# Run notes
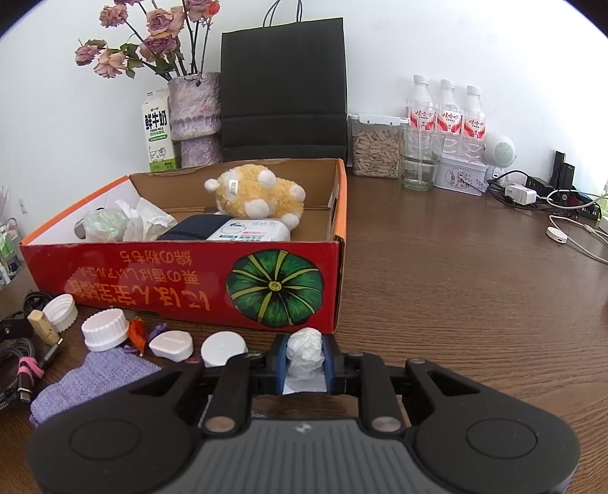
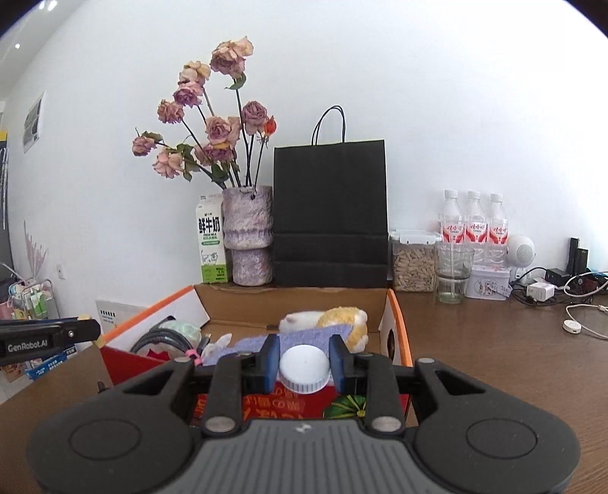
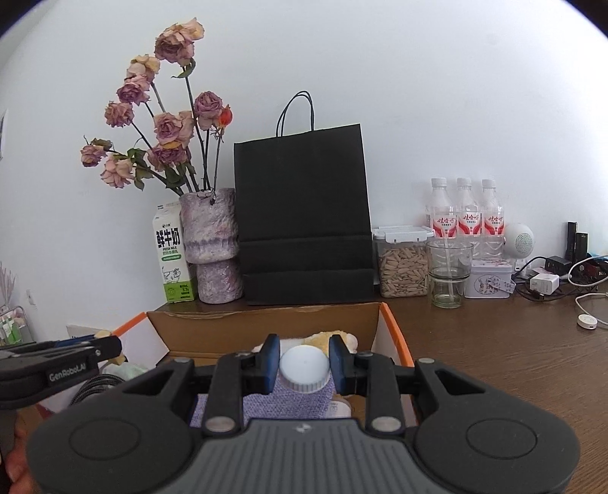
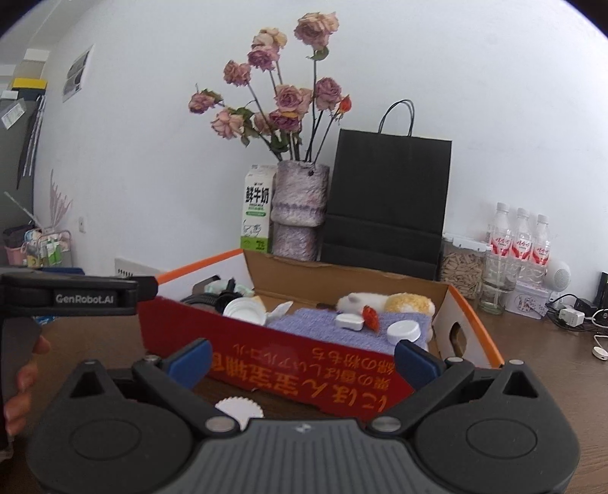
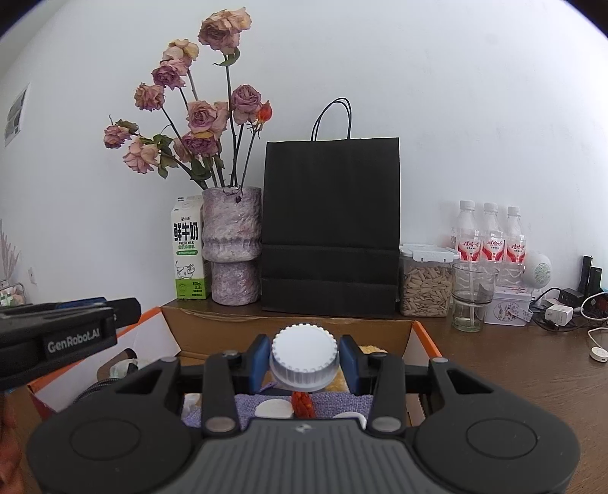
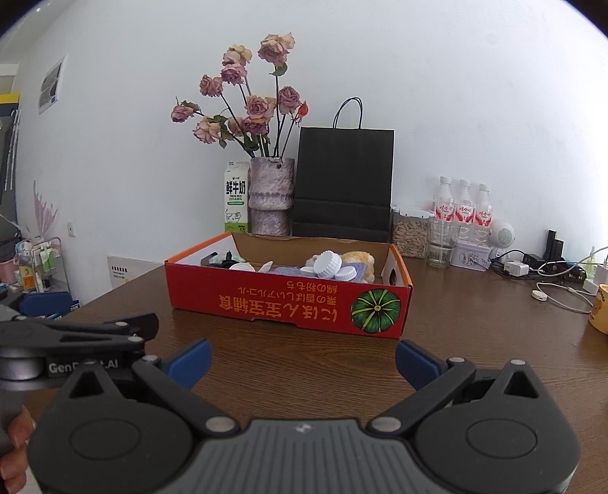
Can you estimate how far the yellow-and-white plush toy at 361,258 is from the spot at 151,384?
0.382m

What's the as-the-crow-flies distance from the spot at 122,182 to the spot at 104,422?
1.299m

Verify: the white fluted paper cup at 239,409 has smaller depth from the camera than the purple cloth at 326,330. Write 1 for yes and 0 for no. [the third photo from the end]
1

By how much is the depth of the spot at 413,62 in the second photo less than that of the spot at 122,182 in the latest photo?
0.477m

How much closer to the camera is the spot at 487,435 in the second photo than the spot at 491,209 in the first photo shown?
0.359m

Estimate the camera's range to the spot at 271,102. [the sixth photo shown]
0.598m

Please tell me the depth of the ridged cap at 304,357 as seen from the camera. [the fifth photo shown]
0.129m

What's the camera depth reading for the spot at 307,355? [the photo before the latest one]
0.130m

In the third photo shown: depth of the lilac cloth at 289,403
0.178m

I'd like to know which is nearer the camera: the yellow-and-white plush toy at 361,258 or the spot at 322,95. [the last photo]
the yellow-and-white plush toy at 361,258

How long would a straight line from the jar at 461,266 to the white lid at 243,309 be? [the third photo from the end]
0.474m

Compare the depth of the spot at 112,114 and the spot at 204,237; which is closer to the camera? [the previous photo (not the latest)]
the spot at 204,237

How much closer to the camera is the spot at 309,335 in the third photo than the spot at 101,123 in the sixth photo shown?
0.599m

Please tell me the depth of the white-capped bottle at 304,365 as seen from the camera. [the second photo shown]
0.121m

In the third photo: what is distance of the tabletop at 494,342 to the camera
0.314m

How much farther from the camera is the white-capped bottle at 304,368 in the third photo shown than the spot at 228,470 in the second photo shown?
0.077m

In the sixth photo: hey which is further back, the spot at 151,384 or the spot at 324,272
the spot at 324,272

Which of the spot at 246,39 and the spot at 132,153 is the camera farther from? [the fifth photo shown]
the spot at 246,39

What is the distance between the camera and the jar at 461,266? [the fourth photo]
0.534m

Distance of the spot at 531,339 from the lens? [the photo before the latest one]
0.361m

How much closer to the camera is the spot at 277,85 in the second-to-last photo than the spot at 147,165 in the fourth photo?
0.360m

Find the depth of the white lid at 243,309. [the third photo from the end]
0.272m

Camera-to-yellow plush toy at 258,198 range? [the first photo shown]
0.243m

